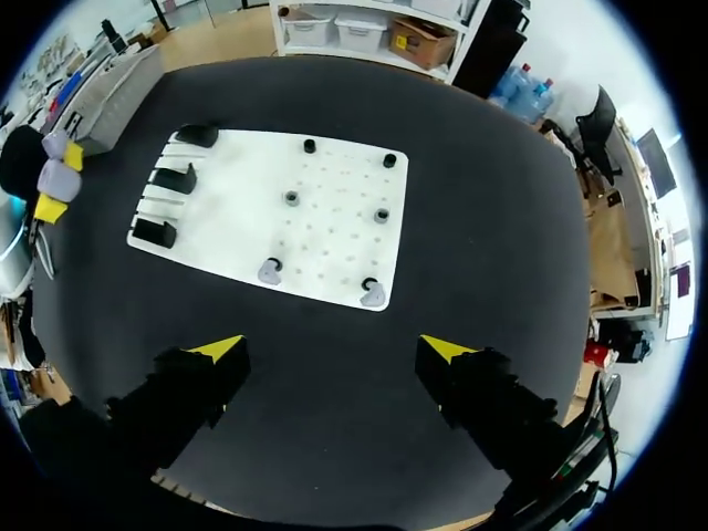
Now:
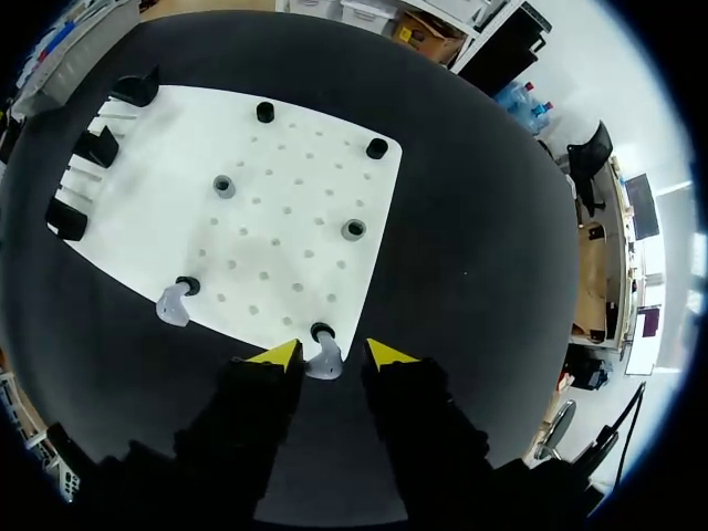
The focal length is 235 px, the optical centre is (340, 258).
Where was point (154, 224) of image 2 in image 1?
[240, 228]
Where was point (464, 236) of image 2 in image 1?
[464, 212]
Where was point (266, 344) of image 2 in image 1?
[333, 299]
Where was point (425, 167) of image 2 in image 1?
[427, 167]
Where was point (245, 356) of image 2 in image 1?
[316, 312]
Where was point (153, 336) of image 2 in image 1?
[242, 309]
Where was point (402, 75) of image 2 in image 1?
[399, 98]
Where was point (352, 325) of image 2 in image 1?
[390, 280]
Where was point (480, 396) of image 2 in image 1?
[504, 343]
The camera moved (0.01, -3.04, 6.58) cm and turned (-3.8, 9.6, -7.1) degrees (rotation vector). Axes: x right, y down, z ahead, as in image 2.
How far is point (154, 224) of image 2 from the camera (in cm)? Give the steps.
Same point in image 1: (240, 228)
Lens distortion: too large to triangulate
Depth: about 11.2 cm
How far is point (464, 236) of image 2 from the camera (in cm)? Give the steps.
Same point in image 1: (464, 212)
Lens distortion: too large to triangulate
Depth: about 16.6 cm
